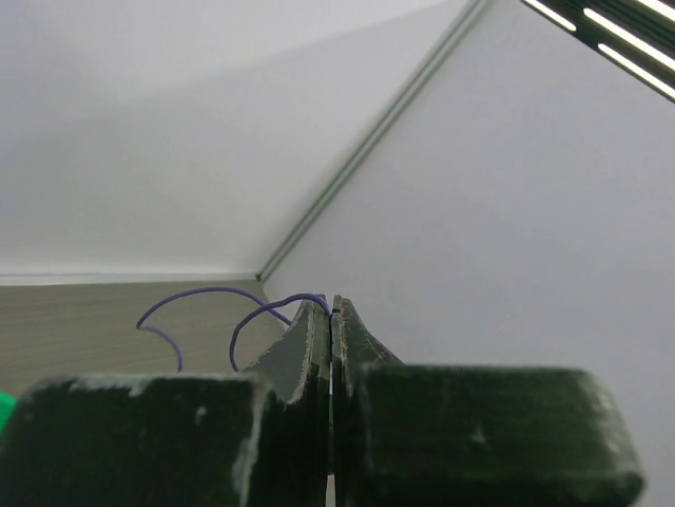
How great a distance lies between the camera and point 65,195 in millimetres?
711

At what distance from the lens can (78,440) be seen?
0.031 meters

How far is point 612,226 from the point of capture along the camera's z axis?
0.714 meters

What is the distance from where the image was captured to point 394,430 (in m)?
0.032

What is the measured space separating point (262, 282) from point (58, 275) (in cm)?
53.8

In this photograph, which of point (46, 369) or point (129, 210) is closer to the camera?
point (46, 369)

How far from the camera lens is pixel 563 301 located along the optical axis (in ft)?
2.483

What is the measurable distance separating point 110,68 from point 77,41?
0.170ft

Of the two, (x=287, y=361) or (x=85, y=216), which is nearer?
(x=287, y=361)

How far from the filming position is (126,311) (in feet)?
2.830

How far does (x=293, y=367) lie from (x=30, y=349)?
808mm

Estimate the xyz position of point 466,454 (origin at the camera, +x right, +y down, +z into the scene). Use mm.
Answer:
(9, 15, 30)

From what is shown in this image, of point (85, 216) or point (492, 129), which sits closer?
point (85, 216)

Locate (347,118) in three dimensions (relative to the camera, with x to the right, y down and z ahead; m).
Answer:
(0.020, -0.314, 0.949)

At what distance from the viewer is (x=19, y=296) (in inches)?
29.31

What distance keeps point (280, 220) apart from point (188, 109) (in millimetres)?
438

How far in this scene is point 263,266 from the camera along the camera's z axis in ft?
4.040

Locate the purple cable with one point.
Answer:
(218,289)
